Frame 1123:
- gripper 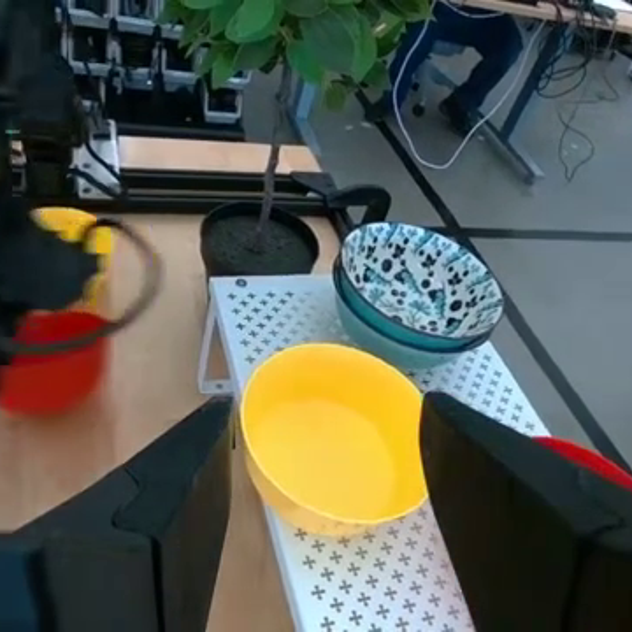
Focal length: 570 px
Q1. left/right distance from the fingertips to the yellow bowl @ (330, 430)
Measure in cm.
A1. Right: 2.9 cm

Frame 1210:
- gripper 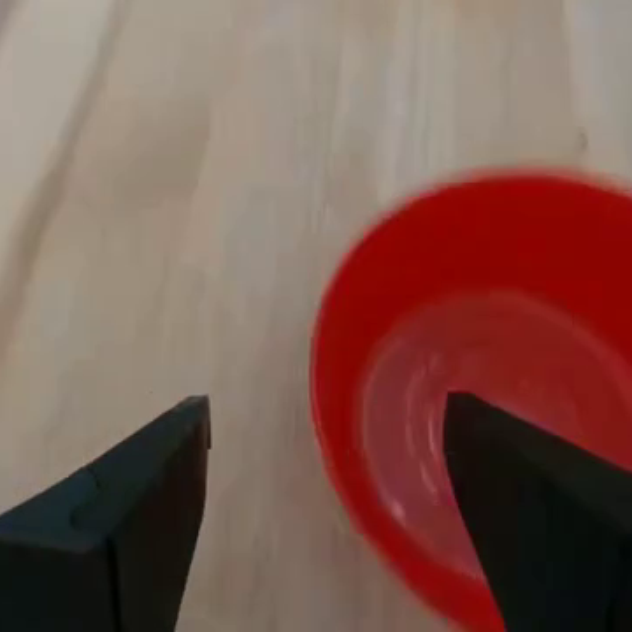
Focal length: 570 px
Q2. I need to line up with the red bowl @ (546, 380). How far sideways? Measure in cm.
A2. Right: 7.5 cm

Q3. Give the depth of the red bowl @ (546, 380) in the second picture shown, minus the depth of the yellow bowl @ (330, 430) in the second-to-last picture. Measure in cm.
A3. -19.3 cm

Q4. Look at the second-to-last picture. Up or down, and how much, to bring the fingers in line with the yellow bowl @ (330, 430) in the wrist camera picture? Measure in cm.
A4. Down: 14.0 cm

